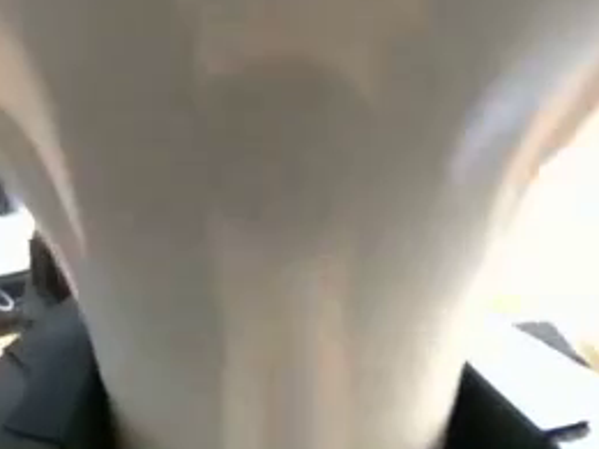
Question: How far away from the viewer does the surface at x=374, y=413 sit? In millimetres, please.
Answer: 66 mm.

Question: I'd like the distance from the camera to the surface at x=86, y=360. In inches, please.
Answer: 3 in.

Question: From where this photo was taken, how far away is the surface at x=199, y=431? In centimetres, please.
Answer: 7 cm.

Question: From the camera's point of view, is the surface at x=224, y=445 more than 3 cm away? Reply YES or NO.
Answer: YES.

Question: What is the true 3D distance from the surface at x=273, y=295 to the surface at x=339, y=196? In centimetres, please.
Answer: 1 cm.

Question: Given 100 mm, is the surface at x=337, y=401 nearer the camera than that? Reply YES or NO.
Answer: YES.

